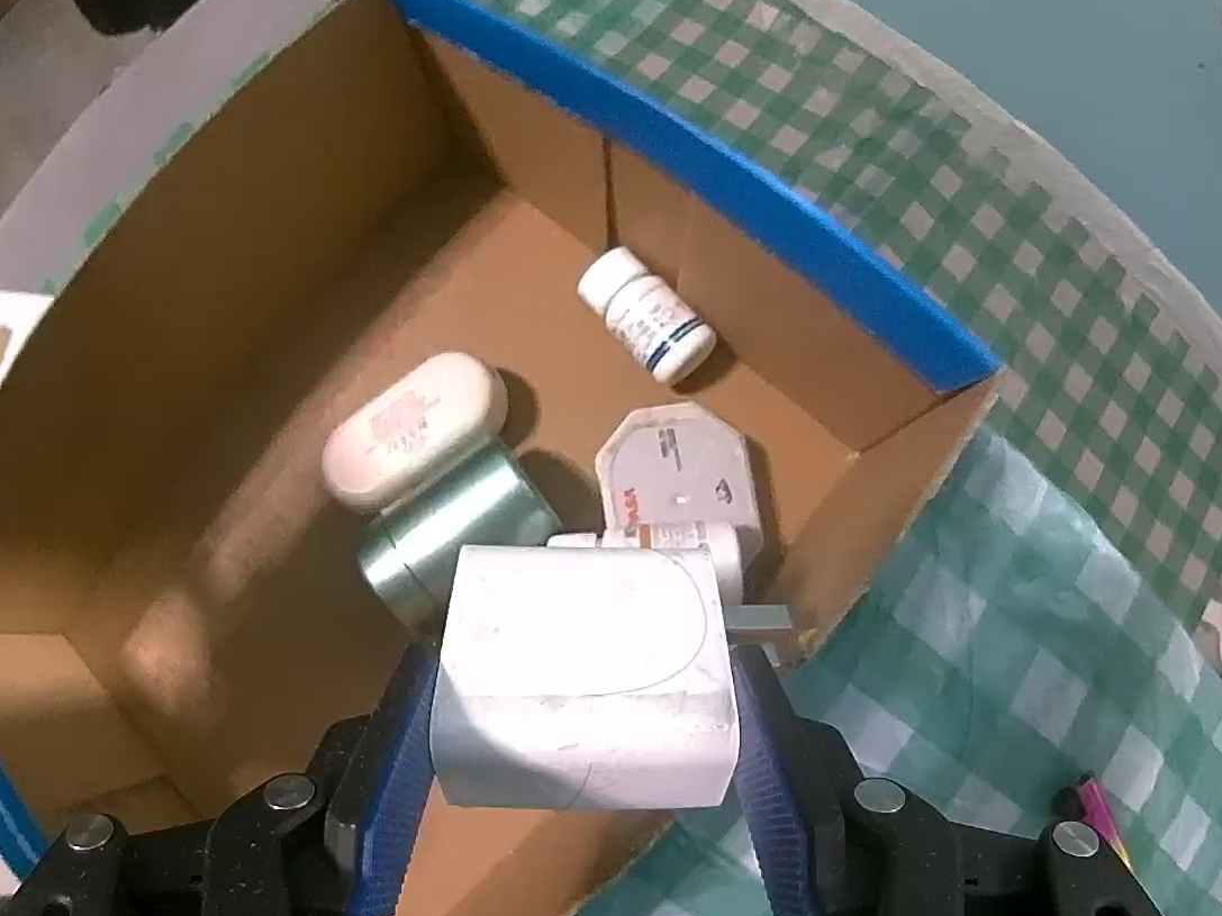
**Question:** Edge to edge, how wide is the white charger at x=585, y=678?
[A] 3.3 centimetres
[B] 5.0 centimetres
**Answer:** B

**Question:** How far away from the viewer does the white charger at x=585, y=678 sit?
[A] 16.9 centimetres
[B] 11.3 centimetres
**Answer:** B

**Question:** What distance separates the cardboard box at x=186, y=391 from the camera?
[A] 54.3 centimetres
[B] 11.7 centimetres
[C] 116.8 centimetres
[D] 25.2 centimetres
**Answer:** D

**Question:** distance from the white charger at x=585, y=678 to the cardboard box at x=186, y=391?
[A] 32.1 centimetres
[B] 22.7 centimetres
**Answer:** B

